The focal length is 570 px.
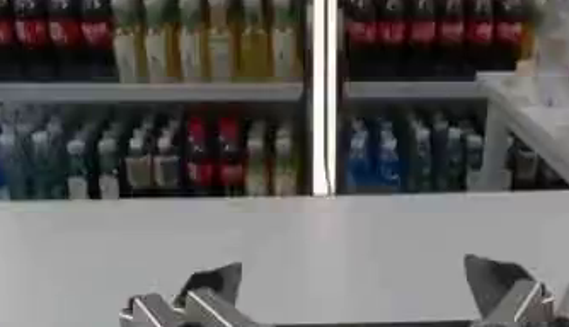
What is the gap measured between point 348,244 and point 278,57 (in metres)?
0.851

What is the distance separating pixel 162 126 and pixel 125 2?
0.348 meters

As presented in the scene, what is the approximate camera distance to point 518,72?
3.521 ft

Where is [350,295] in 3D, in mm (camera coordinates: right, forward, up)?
(55, 461, -108)

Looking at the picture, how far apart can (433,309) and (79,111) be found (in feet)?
4.430

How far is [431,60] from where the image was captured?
1327mm

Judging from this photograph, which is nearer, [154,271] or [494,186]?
[154,271]

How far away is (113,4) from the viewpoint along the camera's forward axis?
130.7 cm

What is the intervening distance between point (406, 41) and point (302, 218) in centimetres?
85.7

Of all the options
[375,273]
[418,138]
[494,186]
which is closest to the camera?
[375,273]

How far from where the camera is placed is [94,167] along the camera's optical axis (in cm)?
144.8

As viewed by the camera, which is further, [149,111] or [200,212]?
[149,111]

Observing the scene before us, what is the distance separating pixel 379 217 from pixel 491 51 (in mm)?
896

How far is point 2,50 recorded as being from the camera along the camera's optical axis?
4.382 ft

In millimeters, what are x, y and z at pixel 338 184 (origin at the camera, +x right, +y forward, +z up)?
(130, 1337, -50)

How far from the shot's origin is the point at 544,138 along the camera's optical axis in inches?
32.67

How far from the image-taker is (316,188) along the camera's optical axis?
1313 millimetres

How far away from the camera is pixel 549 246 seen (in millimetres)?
521

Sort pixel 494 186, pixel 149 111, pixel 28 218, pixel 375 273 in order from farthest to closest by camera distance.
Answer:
1. pixel 149 111
2. pixel 494 186
3. pixel 28 218
4. pixel 375 273

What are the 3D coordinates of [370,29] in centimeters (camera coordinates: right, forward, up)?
(20.2, 129.5, 31.1)

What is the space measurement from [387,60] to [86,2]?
0.699 meters

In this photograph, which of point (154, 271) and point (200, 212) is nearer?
point (154, 271)

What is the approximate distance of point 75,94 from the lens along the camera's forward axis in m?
1.336
